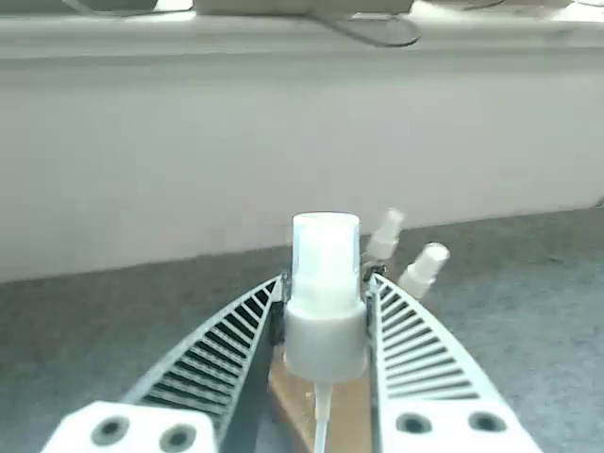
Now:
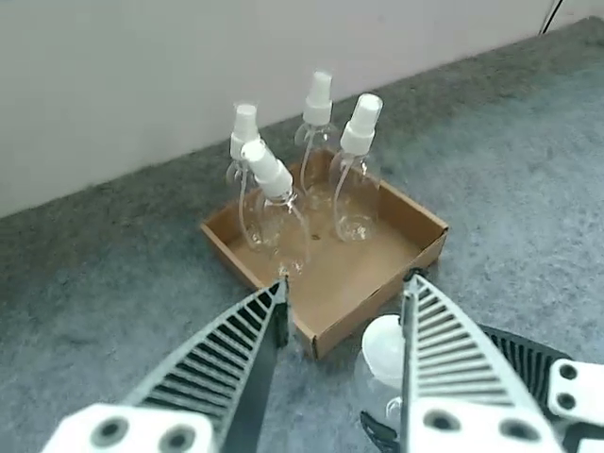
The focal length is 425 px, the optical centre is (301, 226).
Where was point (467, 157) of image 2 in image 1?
[511, 314]
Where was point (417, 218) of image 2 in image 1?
hidden
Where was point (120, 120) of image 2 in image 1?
[195, 211]
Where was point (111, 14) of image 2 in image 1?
[217, 128]
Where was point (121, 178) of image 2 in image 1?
[179, 261]
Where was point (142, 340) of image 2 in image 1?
hidden
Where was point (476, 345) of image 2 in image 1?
on the gripper
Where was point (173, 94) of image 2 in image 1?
[247, 198]
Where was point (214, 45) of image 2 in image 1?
[294, 166]
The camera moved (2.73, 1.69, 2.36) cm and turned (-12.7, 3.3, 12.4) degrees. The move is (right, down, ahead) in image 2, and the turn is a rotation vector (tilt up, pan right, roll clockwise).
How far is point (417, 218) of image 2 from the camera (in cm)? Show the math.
Match in image 1: hidden, so can't triangulate
Depth by eye ≈ 36.5 cm
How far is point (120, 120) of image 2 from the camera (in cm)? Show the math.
Match in image 1: (195, 211)
Lens distortion: small
Without the rotation = (195, 211) rotated by (12.7, -3.3, -12.4) degrees = (154, 141)
Disparity in x = 154 − 120 = 34 px
Pixels from centre = 154 − 301 = -147 px
Depth = (focal length × move right − pixels from centre × move ahead) ÷ disparity = (425 × 2.73 − (-147) × 2.36) ÷ 34 = (1160.25 − (-346.92)) ÷ 34 = 1507.17 ÷ 34 = 44.3 cm
